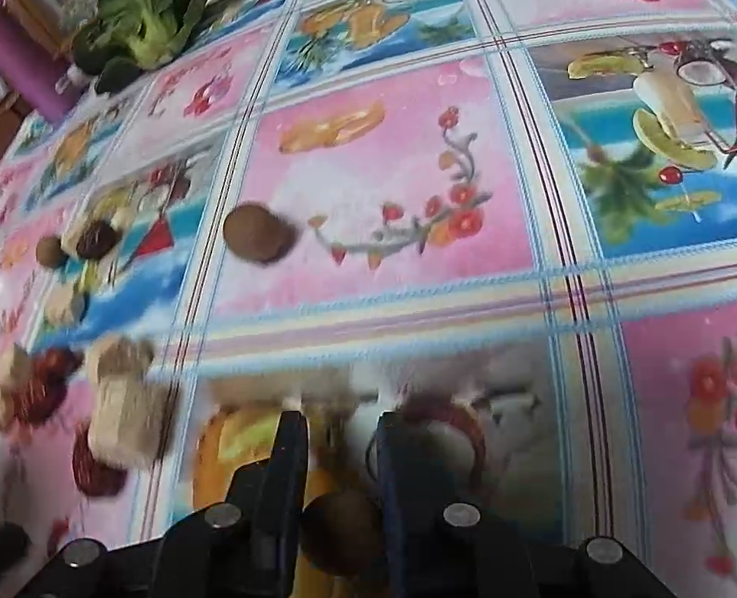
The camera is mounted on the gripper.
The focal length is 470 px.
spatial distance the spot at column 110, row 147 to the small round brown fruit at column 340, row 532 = 34.7 cm.
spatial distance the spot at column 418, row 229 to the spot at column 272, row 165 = 9.1 cm.
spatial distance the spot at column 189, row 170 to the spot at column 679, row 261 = 23.8 cm.
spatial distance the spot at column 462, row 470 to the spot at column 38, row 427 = 20.2 cm.
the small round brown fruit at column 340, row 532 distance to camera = 9.9 cm.
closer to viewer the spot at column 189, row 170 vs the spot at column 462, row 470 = The spot at column 462, row 470.
